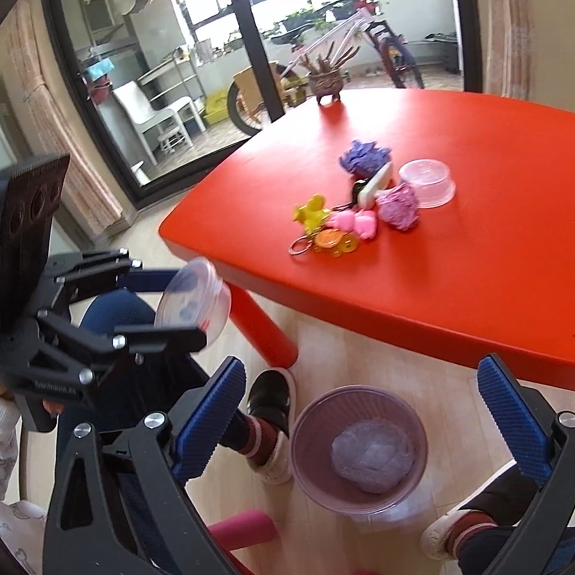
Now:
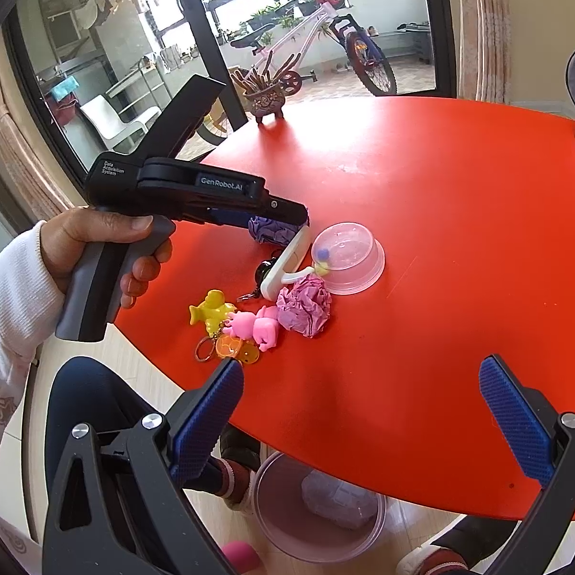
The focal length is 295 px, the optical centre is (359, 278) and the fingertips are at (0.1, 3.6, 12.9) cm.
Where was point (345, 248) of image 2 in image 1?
[427, 172]
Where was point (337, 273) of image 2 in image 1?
[422, 188]
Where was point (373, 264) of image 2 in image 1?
[448, 187]
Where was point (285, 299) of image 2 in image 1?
[385, 198]
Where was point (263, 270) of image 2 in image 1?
[358, 186]
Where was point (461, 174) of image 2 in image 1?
[501, 144]
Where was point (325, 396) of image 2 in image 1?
[420, 270]
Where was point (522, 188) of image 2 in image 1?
[549, 157]
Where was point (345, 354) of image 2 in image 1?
[432, 243]
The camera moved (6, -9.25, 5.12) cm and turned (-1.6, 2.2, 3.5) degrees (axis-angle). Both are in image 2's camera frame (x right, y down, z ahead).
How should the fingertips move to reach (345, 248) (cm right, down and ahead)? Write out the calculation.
Same point in image 1: (427, 172)
Lens distortion: too large to triangulate
Depth by eye: about 22.4 cm
Right of the camera = (x - centre x) * depth / focal length = (345 - 359) * 22.4 / 295 = -1.1 cm
Down from the camera = (y - centre y) * depth / focal length = (248 - 278) * 22.4 / 295 = -2.3 cm
Offset = (right, down, depth) - fingertips = (-1.1, -2.3, 22.4) - (0.1, 3.6, 12.9) = (-1.2, -5.9, 9.5) cm
Would the fingertips close on that exact spot? no
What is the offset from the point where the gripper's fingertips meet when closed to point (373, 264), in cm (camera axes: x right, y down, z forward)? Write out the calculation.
Same point in image 1: (448, 187)
Lens distortion: too large to triangulate
Depth by eye: about 22.2 cm
Right of the camera = (x - centre x) * depth / focal length = (373 - 359) * 22.2 / 295 = 1.1 cm
Down from the camera = (y - centre y) * depth / focal length = (264 - 278) * 22.2 / 295 = -1.1 cm
Offset = (right, down, depth) - fingertips = (1.1, -1.1, 22.2) - (0.1, 3.6, 12.9) = (1.0, -4.7, 9.3) cm
Would the fingertips close on that exact spot? no
